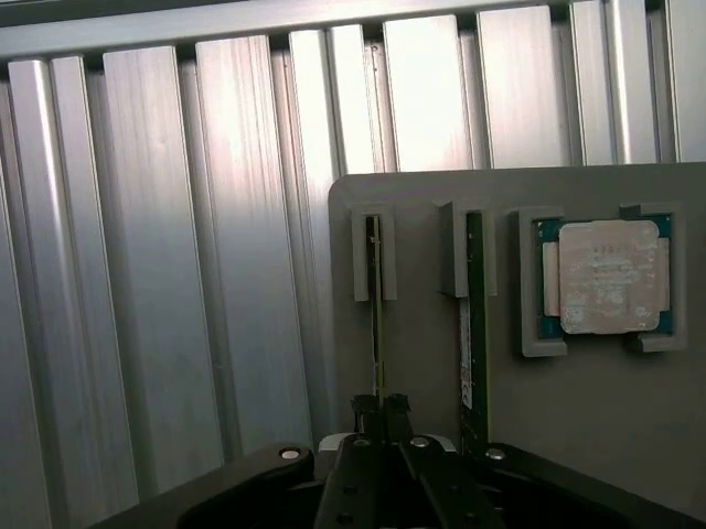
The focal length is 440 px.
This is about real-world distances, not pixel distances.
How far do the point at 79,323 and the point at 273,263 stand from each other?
89 millimetres

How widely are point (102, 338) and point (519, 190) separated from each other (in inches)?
7.42

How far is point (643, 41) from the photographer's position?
0.183 meters

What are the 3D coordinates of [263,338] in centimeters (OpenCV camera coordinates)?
(-3.8, 3.0, 18.8)

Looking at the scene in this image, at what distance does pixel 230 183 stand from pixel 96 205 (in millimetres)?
59

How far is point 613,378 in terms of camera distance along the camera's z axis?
17.9 cm

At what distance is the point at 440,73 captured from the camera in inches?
7.25

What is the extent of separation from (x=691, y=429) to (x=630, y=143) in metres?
0.123

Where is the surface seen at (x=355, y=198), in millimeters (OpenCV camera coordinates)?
(2, -29, 178)

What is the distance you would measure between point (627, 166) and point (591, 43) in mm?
56

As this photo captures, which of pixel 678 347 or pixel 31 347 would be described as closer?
pixel 678 347

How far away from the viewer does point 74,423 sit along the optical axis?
18.9 centimetres

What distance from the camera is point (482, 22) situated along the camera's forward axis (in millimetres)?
183

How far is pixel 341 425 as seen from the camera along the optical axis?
7.24 inches

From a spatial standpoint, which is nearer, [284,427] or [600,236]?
[600,236]

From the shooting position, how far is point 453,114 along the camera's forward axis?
0.606ft

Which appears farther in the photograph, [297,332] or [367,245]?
[297,332]

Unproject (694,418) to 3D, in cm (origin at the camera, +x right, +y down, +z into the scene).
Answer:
(14.3, 6.2, 18.0)

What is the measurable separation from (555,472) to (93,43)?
227 mm

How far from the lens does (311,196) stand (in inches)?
7.31

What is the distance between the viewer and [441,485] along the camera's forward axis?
0.085 metres
